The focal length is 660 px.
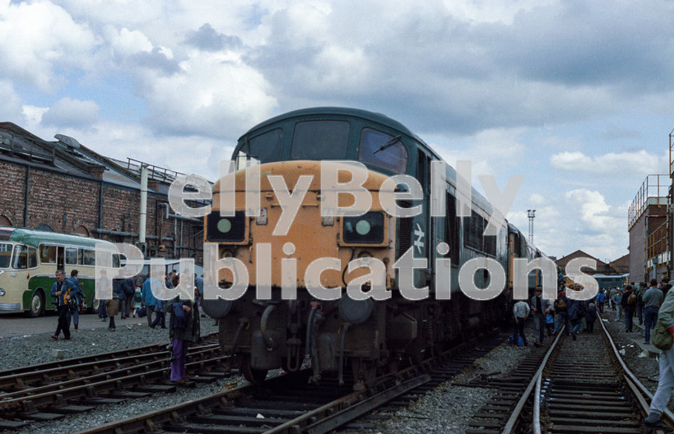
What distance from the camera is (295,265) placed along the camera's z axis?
780cm

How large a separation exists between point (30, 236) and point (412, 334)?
1907 cm

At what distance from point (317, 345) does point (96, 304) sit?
875 inches

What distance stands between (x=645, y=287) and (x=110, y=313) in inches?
647

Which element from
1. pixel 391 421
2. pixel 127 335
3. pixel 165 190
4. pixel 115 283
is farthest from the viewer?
pixel 165 190

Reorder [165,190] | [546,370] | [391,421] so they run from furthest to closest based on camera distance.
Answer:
[165,190] → [546,370] → [391,421]

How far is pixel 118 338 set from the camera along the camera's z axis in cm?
1710

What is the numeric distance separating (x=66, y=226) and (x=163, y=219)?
7834 millimetres

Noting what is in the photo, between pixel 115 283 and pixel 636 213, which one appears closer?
pixel 115 283

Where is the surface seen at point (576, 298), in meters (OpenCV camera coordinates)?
(7.57, 2.59, 21.04)

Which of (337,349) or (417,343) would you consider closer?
(337,349)

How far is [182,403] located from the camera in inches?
285

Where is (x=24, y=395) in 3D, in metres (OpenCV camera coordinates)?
(-4.07, 2.33, 8.64)

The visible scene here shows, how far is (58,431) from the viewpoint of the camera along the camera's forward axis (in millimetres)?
7029

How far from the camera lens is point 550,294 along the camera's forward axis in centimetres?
2066

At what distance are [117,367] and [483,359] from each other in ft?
23.8

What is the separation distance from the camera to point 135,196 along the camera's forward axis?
3721cm

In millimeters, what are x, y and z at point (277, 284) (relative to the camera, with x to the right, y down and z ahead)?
(-697, 799, 7823)

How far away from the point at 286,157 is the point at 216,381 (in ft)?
12.5

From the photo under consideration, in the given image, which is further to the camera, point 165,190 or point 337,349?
point 165,190

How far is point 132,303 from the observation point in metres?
28.7

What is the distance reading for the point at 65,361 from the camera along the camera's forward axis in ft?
37.5

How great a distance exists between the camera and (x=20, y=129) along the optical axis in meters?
37.3
